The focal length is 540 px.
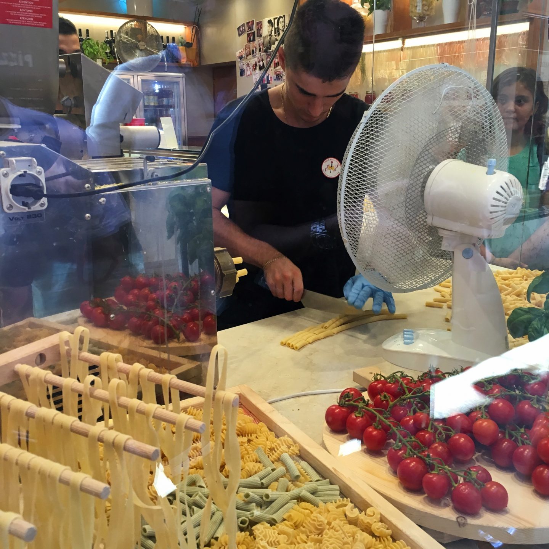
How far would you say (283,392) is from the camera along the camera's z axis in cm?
103

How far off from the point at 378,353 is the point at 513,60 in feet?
3.62

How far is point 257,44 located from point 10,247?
0.72m

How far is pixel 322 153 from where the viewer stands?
4.78 feet

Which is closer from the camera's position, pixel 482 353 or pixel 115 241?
pixel 115 241

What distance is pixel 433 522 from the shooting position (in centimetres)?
70

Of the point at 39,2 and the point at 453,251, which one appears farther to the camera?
the point at 453,251

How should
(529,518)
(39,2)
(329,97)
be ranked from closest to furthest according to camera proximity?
(529,518)
(39,2)
(329,97)

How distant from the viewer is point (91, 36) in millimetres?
949

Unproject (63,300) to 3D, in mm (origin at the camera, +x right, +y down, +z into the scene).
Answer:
(-325, 41, 835)

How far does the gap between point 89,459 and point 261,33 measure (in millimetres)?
973

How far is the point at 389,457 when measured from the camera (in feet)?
2.59

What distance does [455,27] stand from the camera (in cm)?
172

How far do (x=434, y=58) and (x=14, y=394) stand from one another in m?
1.57

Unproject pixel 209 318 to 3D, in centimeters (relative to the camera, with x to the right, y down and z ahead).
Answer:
(-12, 8, 100)

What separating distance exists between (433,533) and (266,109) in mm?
984

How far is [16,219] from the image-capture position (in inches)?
29.2

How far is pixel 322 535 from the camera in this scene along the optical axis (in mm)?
677

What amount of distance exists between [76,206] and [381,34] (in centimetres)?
114

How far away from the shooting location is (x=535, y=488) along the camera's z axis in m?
0.72

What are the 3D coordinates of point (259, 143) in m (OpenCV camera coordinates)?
(-0.04, -0.33, 1.35)

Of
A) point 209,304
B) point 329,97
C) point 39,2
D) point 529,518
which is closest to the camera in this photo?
point 529,518

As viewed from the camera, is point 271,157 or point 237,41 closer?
point 237,41
